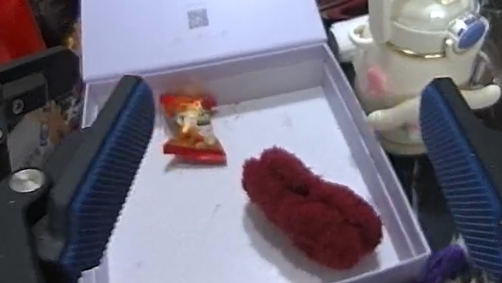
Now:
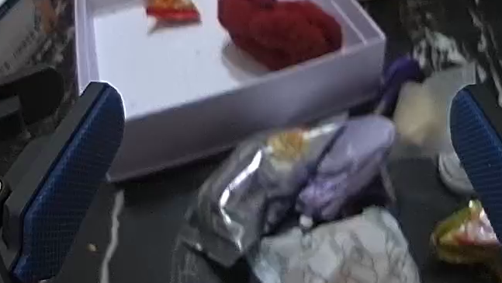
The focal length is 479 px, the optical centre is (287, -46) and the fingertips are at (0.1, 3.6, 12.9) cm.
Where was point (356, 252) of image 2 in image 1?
out of view
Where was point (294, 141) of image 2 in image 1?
out of view
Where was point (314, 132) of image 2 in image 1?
out of view
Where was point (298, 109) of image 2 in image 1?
out of view
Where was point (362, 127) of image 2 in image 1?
out of view
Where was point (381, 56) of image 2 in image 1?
[422, 264]
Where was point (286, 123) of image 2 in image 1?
out of view
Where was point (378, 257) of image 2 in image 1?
out of view
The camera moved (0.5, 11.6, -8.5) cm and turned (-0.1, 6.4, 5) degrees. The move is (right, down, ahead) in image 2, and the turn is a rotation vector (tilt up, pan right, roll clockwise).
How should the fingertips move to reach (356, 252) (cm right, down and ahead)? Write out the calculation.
Match in image 1: out of view, so can't triangulate
Depth by eye ≈ 20.4 cm
Right of the camera ≈ 3.4 cm
Down from the camera ≈ 14.9 cm
From the fingertips = (right, down, depth) − fingertips = (3.4, 14.9, 20.4) − (0.1, 3.6, 12.9) = (3.3, 11.3, 7.5) cm
Would closing now pinch that exact spot? no
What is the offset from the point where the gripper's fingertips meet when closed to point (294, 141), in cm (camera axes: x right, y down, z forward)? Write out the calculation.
Match in image 1: out of view, so can't triangulate
Depth by eye ≈ 27.6 cm
Right of the camera ≈ 0.4 cm
Down from the camera ≈ 11.4 cm
From the fingertips = (right, down, depth) − fingertips = (0.4, 11.4, 27.6) − (0.1, 3.6, 12.9) = (0.3, 7.8, 14.7) cm
Would closing now pinch that exact spot? no
